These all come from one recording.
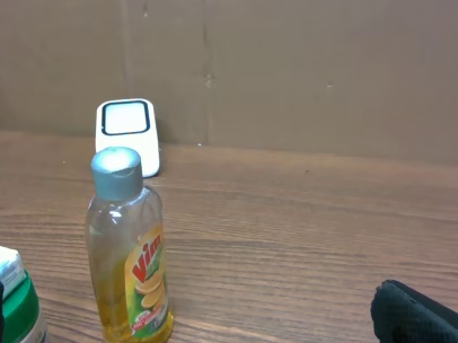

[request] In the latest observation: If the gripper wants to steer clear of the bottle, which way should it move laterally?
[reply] Right.
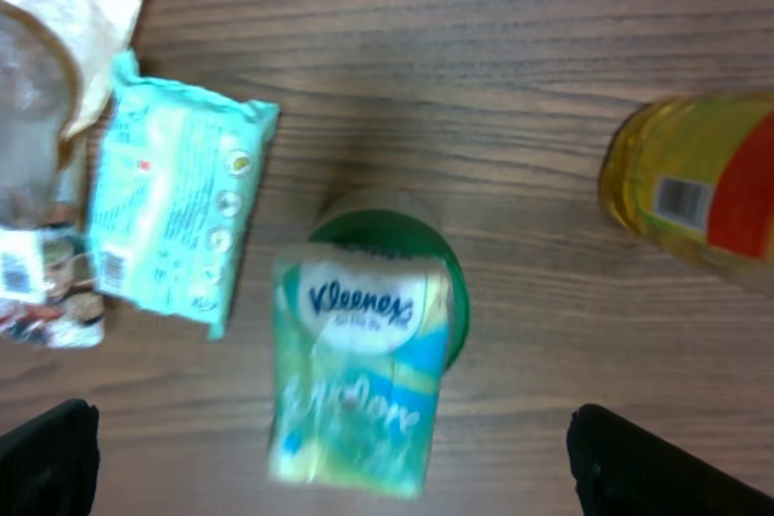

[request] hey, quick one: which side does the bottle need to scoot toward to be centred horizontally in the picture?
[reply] Left.
